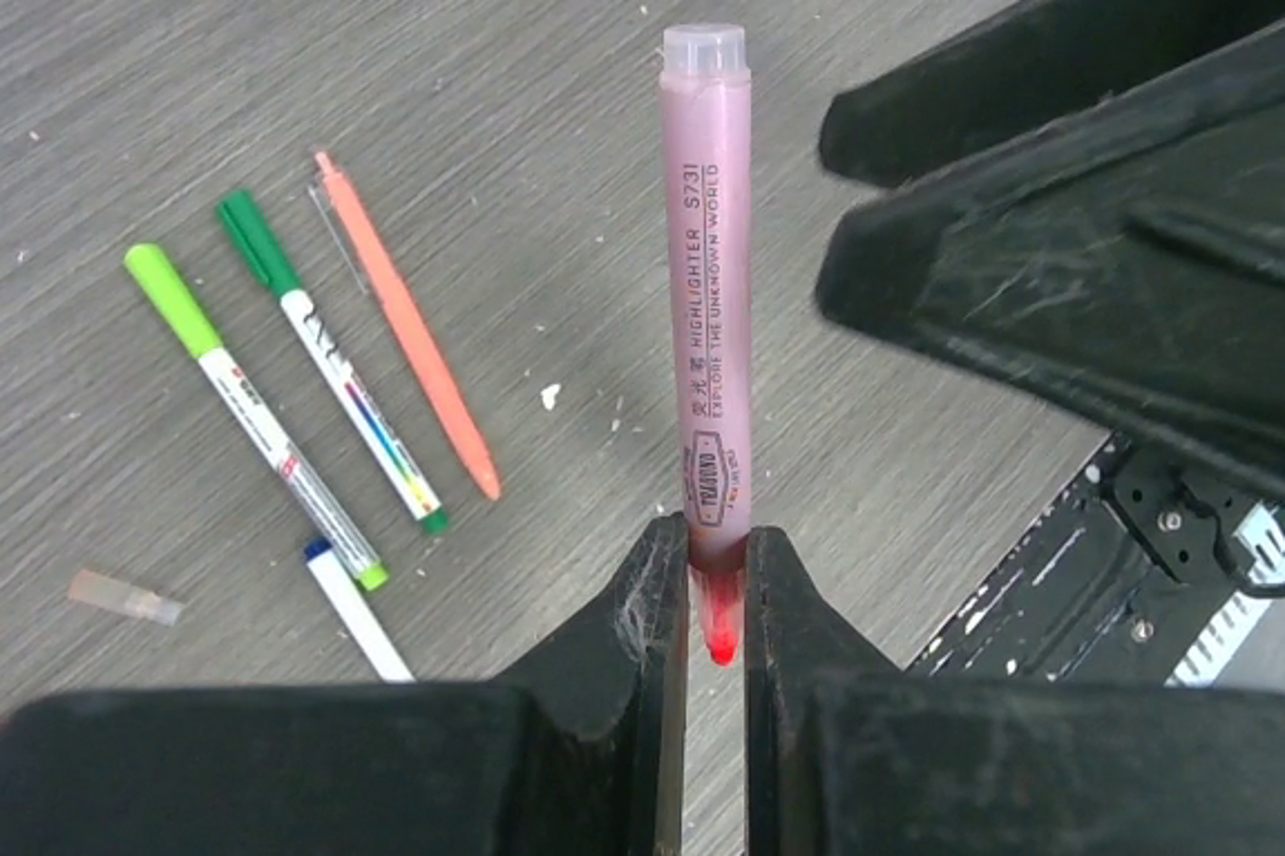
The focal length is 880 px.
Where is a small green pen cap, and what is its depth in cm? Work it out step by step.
Pixel: (240, 217)
Opposite edges: (228, 195), (285, 293)
Size in pixels = √((285 − 228)² + (293 − 195)²) = 113 px
Actual size ≈ 4.0 cm
Distance = focal length × actual size ÷ size in pixels = 880 × 4.0 ÷ 113 = 31.2 cm
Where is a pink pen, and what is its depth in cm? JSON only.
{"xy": [707, 77], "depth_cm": 10.2}
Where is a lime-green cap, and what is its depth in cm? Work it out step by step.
Pixel: (146, 260)
Opposite edges: (136, 247), (207, 353)
Size in pixels = √((207 − 136)² + (353 − 247)²) = 128 px
Actual size ≈ 4.2 cm
Distance = focal length × actual size ÷ size in pixels = 880 × 4.2 ÷ 128 = 28.9 cm
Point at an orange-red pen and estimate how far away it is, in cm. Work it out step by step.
Pixel: (398, 307)
Opposite edges: (322, 153), (495, 499)
Size in pixels = √((495 − 322)² + (499 − 153)²) = 387 px
Actual size ≈ 14.3 cm
Distance = focal length × actual size ÷ size in pixels = 880 × 14.3 ÷ 387 = 32.5 cm
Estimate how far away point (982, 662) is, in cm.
39.6
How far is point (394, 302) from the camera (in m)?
0.323
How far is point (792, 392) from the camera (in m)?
0.379
